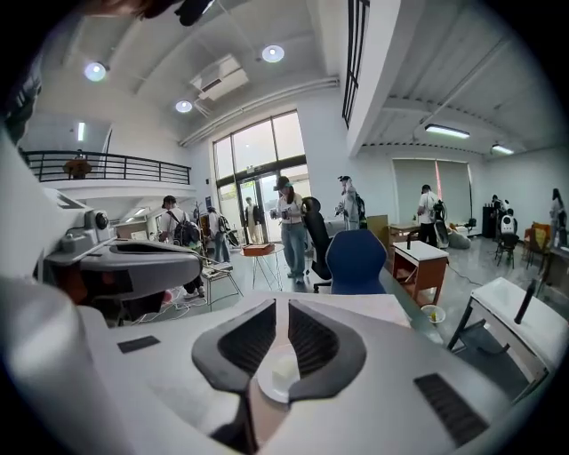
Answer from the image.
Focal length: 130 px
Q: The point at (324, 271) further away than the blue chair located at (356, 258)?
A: Yes.
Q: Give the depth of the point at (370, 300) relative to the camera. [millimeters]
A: It's roughly 414 millimeters from the lens.
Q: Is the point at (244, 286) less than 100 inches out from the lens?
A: Yes.
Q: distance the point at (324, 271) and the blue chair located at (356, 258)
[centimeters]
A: Roughly 42.5 centimeters.
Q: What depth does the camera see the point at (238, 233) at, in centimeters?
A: 471.7 centimeters.
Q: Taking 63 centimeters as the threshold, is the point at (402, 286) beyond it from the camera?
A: Yes.
